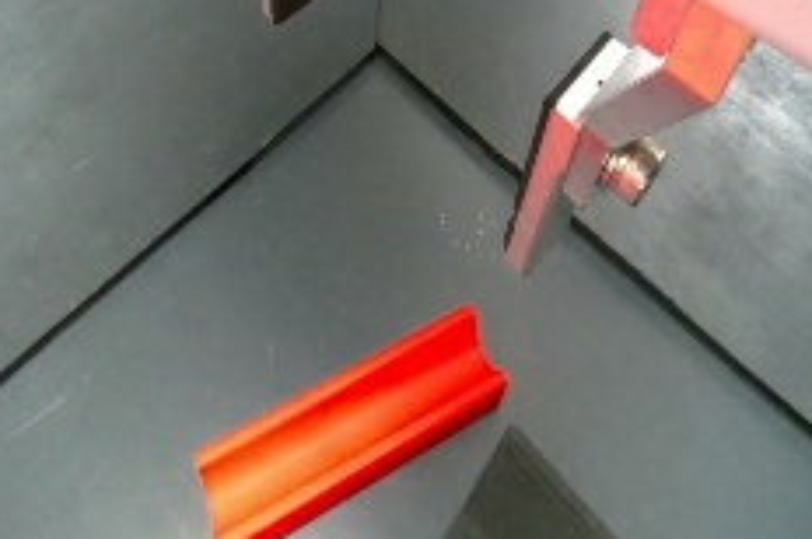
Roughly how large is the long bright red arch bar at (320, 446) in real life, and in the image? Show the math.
Physical size ~ 14.8 cm
Edges: (211, 512), (481, 350)
Size in the image = sqrt((481 - 211)**2 + (512 - 350)**2) = 315 px
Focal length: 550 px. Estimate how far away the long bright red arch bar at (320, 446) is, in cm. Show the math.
Depth = focal length * physical size / size in the image = 550 * 14.8 / 315 = 25.8 cm
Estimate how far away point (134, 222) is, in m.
0.33
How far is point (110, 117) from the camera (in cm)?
31.5
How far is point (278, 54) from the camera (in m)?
0.37
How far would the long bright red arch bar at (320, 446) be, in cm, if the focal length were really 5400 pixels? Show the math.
Depth = focal length * physical size / size in the image = 5400 * 14.8 / 315 = 253.7 cm
